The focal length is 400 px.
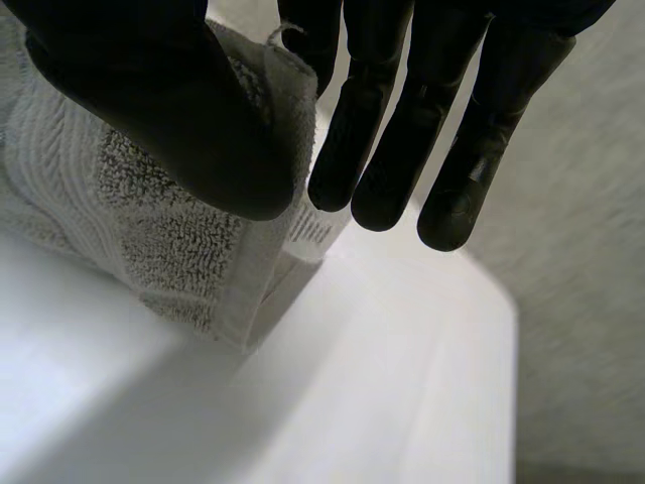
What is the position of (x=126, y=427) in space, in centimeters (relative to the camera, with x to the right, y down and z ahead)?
(-10.9, 10.7, 22.3)

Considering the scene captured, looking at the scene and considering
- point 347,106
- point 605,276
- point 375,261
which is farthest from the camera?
point 605,276

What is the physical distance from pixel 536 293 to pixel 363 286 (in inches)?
16.32

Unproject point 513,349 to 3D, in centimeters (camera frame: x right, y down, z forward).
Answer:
(28.7, 16.4, 58.3)

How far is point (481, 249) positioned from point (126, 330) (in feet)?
1.995

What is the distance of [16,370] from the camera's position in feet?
0.689

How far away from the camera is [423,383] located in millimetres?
404

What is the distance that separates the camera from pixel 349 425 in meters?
0.316

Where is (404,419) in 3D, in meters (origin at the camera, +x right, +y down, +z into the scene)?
(0.077, 0.164, 0.357)

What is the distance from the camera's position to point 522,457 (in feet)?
2.735

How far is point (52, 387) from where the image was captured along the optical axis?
0.705ft

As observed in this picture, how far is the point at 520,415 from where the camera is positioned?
79.6 centimetres

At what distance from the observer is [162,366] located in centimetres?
25.7

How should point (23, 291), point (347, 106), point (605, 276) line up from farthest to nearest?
point (605, 276) > point (23, 291) > point (347, 106)

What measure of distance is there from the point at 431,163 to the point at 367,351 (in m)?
0.411

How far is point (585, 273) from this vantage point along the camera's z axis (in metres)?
0.644

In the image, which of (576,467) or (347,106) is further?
(576,467)

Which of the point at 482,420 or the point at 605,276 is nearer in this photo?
the point at 482,420

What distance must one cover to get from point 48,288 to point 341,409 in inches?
8.96

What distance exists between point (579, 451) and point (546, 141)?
60.7 centimetres

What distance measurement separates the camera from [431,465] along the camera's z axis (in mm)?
344

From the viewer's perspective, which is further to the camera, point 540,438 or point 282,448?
point 540,438

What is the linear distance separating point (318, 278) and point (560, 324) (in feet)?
1.711
